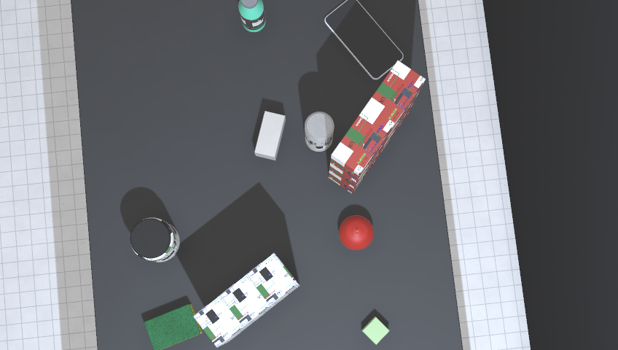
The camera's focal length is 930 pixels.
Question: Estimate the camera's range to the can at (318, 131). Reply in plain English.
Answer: The depth of the can at (318, 131) is 1.67 metres.

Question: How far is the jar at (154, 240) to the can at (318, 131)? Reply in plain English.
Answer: The 3D distance between the jar at (154, 240) and the can at (318, 131) comes to 0.35 metres.

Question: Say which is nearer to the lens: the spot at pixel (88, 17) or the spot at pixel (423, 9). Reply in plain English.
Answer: In the comparison between the spot at pixel (88, 17) and the spot at pixel (423, 9), the closer to the camera is the spot at pixel (88, 17).

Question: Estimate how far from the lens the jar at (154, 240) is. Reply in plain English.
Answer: Looking through the camera, the jar at (154, 240) is about 1.67 metres away.

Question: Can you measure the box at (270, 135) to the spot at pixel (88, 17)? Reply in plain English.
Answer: Measured point to point, the box at (270, 135) and the spot at pixel (88, 17) are 0.44 metres apart.

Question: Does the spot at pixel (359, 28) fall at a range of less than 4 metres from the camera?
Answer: yes

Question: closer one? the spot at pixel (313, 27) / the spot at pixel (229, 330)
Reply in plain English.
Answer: Measured from the camera, the closer of the spot at pixel (313, 27) and the spot at pixel (229, 330) is the spot at pixel (229, 330).

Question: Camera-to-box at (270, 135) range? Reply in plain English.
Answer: From where the picture was taken, the box at (270, 135) is about 1.76 metres away.

